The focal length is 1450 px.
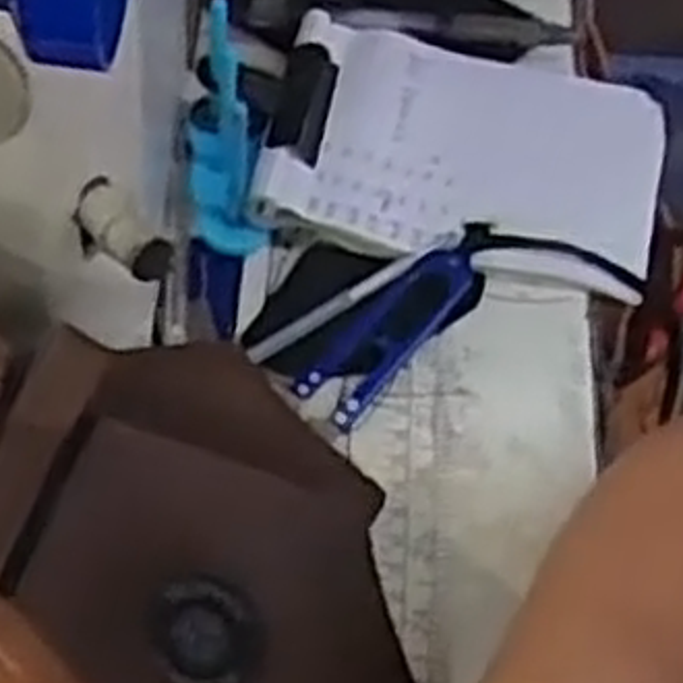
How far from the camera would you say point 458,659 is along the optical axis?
0.428 meters

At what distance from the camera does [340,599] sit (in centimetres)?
41.8

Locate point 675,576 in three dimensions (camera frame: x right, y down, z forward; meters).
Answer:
(0.083, 0.058, 0.358)

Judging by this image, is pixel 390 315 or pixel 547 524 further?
pixel 390 315

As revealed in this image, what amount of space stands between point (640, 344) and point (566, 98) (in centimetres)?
10.0

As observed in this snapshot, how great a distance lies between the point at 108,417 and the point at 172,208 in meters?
0.157

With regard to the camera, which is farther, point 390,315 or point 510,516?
point 390,315

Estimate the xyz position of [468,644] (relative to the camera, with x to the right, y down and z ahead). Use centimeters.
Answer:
(3.8, 9.0, 43.0)

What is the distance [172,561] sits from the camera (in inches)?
15.63

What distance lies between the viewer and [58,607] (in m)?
0.378

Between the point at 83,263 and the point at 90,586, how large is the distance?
116 millimetres

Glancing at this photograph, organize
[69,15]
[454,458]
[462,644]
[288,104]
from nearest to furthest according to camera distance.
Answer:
[69,15] → [462,644] → [454,458] → [288,104]

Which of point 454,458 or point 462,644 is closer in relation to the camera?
point 462,644

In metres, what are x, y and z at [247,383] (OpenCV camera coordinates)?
(-0.031, 0.014, 0.479)

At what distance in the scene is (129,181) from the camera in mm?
441

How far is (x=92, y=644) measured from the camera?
0.378 meters

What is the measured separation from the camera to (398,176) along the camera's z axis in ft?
1.775

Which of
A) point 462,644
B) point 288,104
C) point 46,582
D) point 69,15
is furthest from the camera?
point 288,104

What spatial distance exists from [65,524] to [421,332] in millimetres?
163

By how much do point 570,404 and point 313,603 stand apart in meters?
0.123

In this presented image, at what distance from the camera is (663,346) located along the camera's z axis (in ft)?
1.816

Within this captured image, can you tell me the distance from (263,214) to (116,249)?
3.87 inches

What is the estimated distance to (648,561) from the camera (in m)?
0.363
